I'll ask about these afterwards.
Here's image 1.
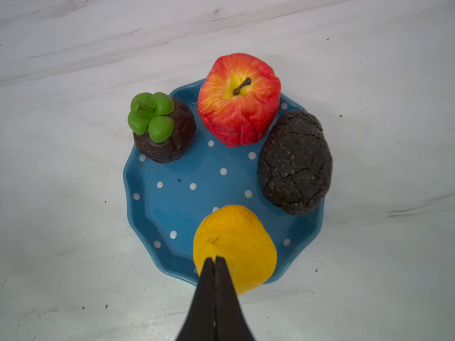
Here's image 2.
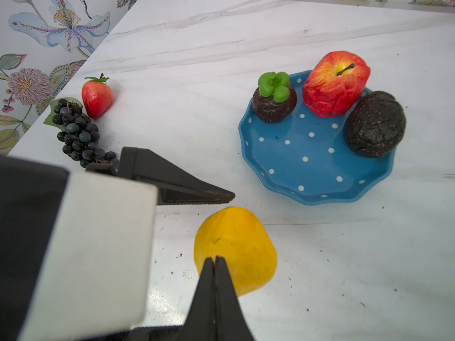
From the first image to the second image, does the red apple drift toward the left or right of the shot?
Right.
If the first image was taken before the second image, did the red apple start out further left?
Yes.
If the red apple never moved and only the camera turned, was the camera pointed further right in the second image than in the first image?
No.
